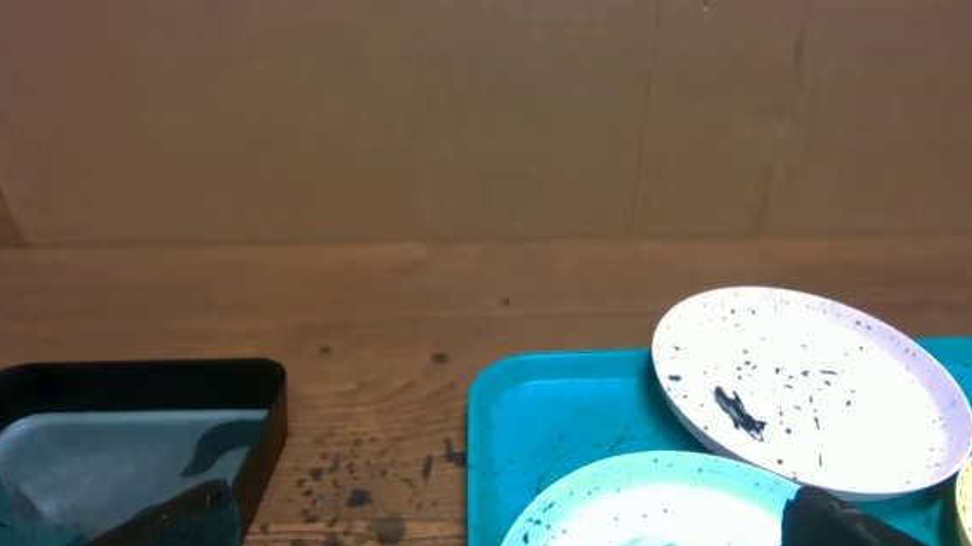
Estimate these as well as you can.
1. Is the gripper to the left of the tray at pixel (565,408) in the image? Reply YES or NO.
YES
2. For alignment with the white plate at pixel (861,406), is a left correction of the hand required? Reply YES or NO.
NO
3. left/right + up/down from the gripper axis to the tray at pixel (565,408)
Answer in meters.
right: 0.036 meters, down: 0.145 meters
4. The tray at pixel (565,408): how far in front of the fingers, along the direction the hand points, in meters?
about 0.232 meters
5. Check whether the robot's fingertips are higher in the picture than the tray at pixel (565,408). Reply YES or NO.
NO
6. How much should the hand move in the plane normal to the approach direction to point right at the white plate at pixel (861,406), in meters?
right: 0.222 meters, down: 0.136 meters
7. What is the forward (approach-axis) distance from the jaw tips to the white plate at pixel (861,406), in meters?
about 0.221 meters
